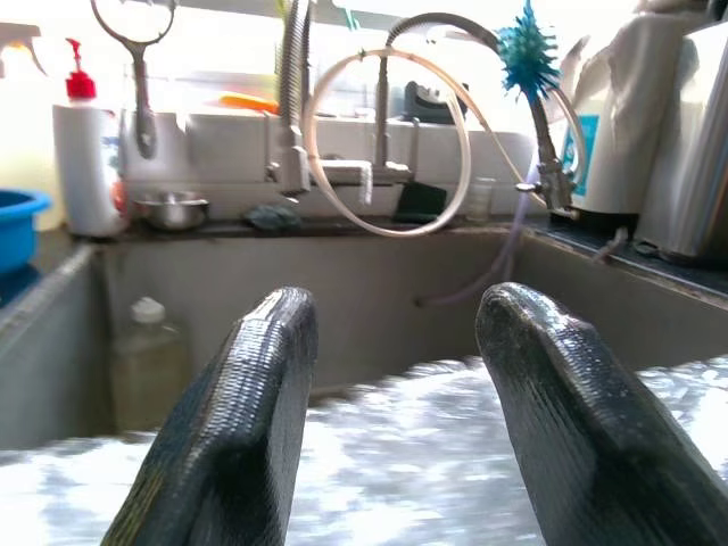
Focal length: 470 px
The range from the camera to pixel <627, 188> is 55.9 centimetres.
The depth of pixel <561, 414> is 6.5 centimetres.
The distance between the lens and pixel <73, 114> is 44.0 centimetres.
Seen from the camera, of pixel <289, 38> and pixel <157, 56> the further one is pixel <157, 56>.
